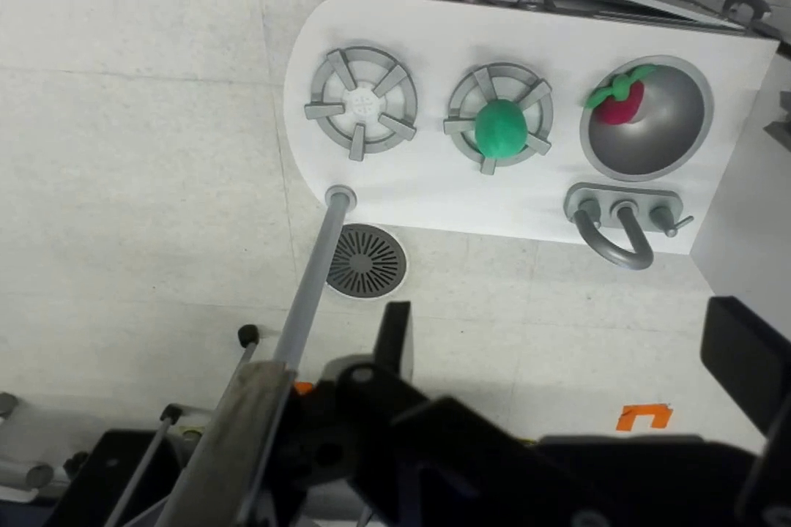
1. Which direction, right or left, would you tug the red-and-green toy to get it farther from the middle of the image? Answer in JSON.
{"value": "right"}
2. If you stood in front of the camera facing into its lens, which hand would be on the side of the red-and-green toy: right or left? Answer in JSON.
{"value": "left"}
